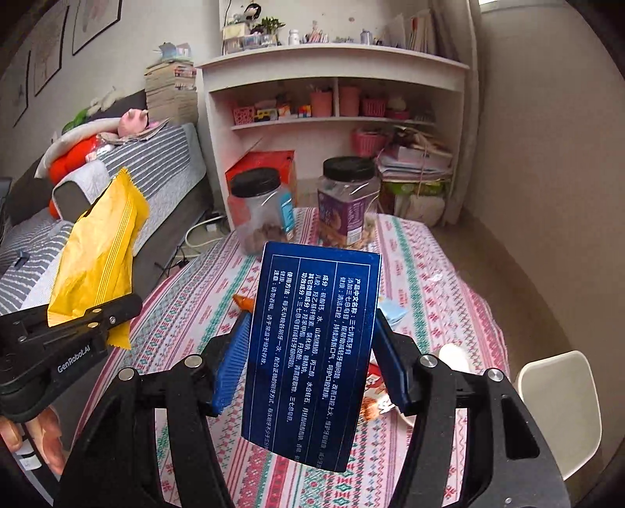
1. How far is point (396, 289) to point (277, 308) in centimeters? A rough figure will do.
31 cm
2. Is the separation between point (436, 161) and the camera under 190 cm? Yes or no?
yes
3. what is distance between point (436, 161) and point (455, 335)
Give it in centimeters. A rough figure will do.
80 cm
